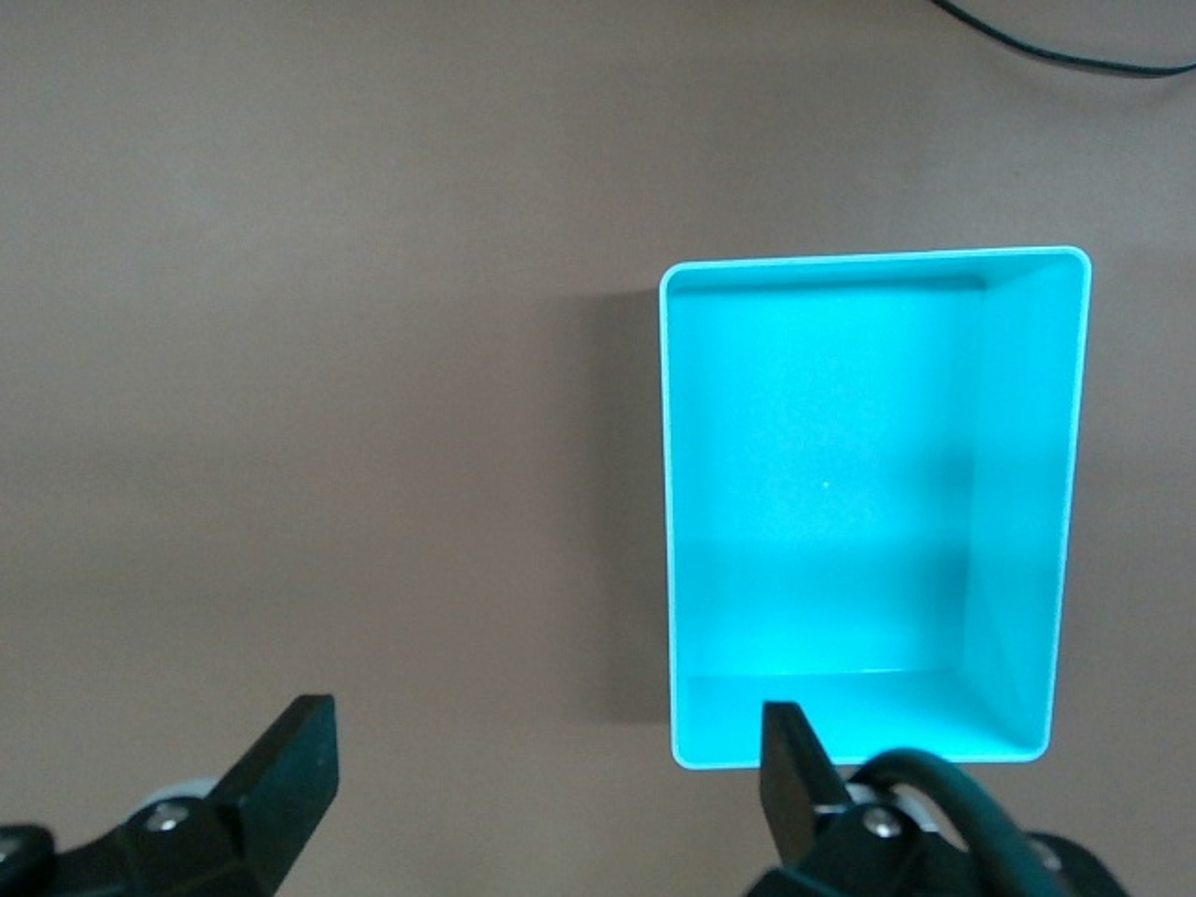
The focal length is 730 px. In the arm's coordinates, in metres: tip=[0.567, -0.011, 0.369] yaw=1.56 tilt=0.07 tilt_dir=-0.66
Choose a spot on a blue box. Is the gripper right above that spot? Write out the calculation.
Blue box: at (873, 410)
Where the gripper would land: (605, 444)
Error right in the image ≈ 0.192 m
Error up in the image ≈ 0.024 m
Image right, in the arm's axes = (cos(yaw), sin(yaw)) = (cos(1.56), sin(1.56)) = (0.011, 1.000)
Image up, in the arm's axes = (-sin(yaw), cos(yaw)) = (-1.000, 0.011)
Move = error right × image right + error up × image up = 0.192 × (0.011, 1.000) + 0.024 × (-1.000, 0.011) = (-0.022, 0.192) m
Goal = tip + move = (0.567, -0.011) + (-0.022, 0.192) = (0.545, 0.181) m
Distance to move = √((-0.022)² + 0.192²) = 0.193 m
Lined up (within 0.02 m)? 0.193 ≥ 0.02, so no
